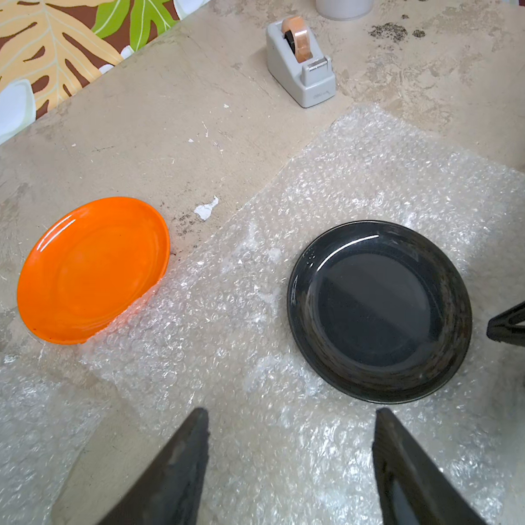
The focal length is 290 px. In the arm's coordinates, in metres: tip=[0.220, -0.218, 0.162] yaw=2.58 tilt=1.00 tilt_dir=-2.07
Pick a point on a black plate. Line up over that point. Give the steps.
Black plate: at (378, 301)
Spot straight below the gripper: (309, 433)
Error right in the image ≈ 0.066 m
Error up in the image ≈ 0.098 m
Image right, in the arm's axes = (cos(yaw), sin(yaw)) = (cos(2.58), sin(2.58)) = (-0.846, 0.533)
Image up, in the arm's axes = (-sin(yaw), cos(yaw)) = (-0.533, -0.846)
Move = error right × image right + error up × image up = 0.066 × (-0.846, 0.533) + 0.098 × (-0.533, -0.846) = (-0.108, -0.048) m
Goal = tip + move = (0.220, -0.218) + (-0.108, -0.048) = (0.112, -0.266) m
Length of the move = √((-0.108)² + (-0.048)²) = 0.118 m
Already lined up (within 0.02 m)? 0.118 ≥ 0.02, so no
